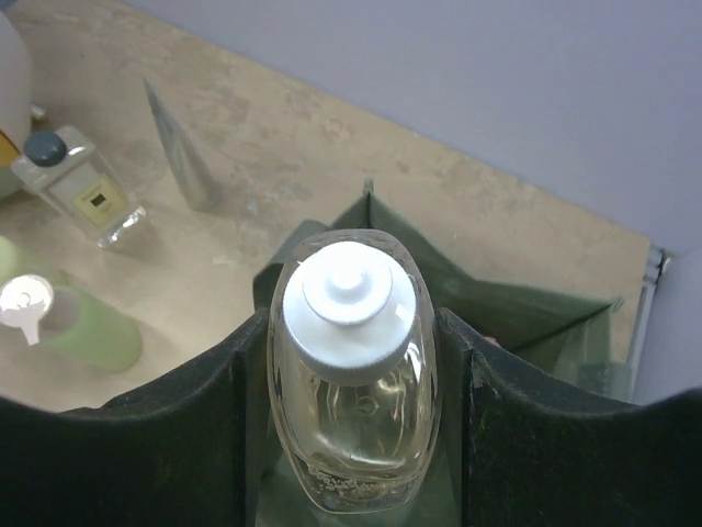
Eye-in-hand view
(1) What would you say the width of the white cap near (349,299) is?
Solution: Best guess: 3.2 cm.
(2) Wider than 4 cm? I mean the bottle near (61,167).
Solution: Yes.
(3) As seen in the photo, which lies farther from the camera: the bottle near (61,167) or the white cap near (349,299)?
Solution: That would be the bottle.
